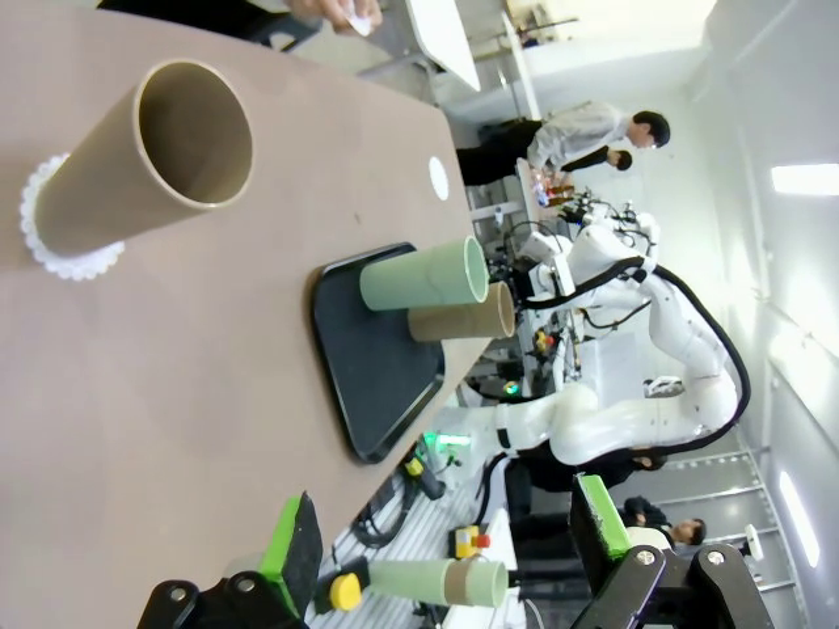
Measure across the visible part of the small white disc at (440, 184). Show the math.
True span ≈ 10.3 cm
Edge pixels: (431, 156), (446, 200)
Span in the image = √((446 - 431)² + (200 - 156)²) = 46 px
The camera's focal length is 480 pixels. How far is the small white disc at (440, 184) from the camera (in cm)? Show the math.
Distance from the camera = focal length · true span / span in the image = 480 · 10.3 / 46 = 107.5 cm
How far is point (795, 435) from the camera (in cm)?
295.0
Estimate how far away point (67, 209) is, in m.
0.225
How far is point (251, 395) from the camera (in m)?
0.439
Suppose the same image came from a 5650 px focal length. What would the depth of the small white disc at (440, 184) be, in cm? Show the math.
Distance from the camera = focal length · true span / span in the image = 5650 · 10.3 / 46 = 1265.1 cm
